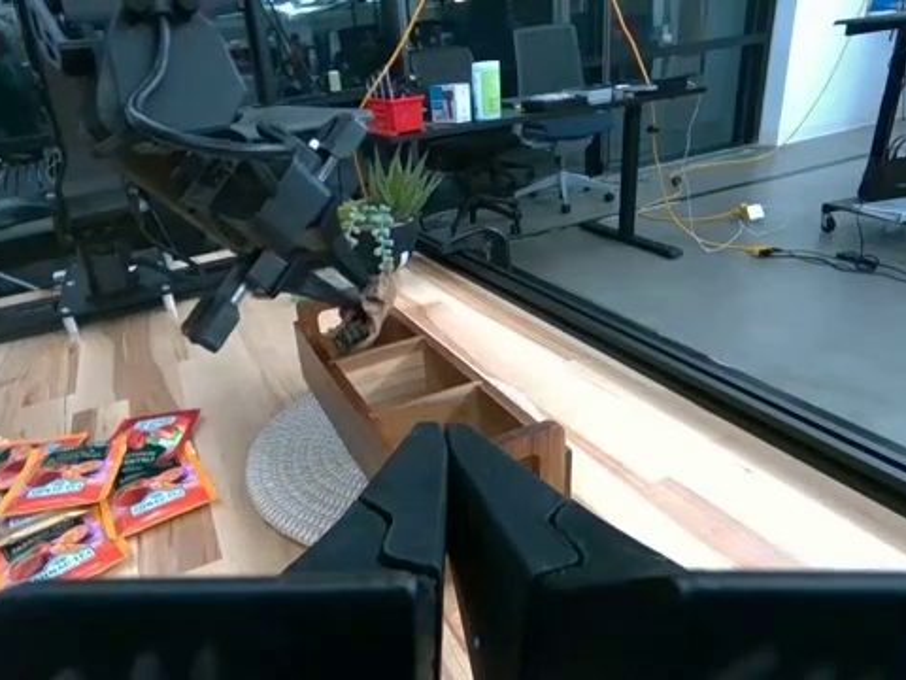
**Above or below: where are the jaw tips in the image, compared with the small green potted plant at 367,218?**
The jaw tips appear below the small green potted plant at 367,218 in the image.

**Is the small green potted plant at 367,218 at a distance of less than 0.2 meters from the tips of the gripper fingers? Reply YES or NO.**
NO

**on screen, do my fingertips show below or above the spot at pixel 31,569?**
In the 2D image, the fingertips are above the spot at pixel 31,569.

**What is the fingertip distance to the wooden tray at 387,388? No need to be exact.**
Estimated at 0.31 meters.

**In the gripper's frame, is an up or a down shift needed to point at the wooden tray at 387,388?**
Move the gripper down.

